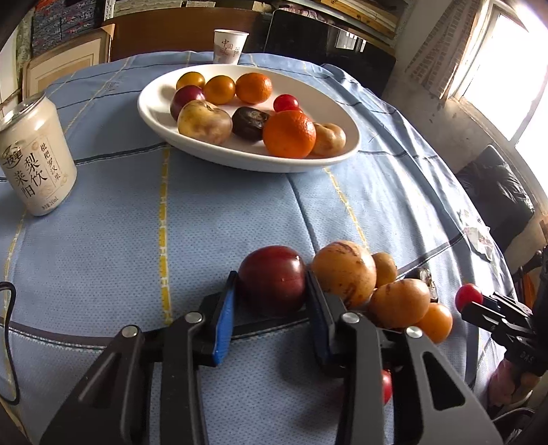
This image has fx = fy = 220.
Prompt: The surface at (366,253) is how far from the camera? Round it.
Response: about 13 cm

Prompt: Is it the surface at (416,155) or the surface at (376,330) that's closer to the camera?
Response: the surface at (376,330)

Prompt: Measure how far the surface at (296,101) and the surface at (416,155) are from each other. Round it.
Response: about 26 cm

